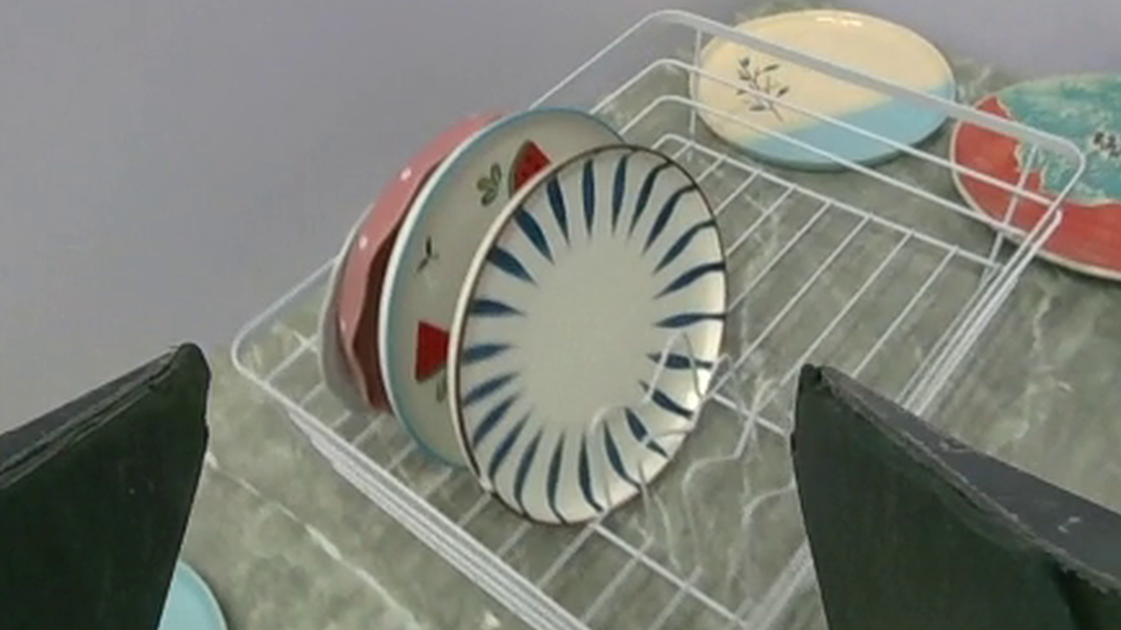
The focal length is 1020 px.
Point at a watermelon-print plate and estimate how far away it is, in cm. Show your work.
Location: (471, 189)
Edge pixels: (397, 415), (545, 108)
Size in pixels = √((545 - 397)² + (415 - 108)²) = 341 px
Real size ≈ 17.5 cm
Distance = focal length · real size / size in pixels = 1020 · 17.5 / 341 = 52.3 cm
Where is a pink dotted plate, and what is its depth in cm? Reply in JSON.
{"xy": [362, 269], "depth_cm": 50.1}
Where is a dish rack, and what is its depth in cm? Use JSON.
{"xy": [866, 274], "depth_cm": 68.0}
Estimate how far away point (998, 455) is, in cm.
57.4
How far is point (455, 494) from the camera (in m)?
0.597
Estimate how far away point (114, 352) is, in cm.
66.0
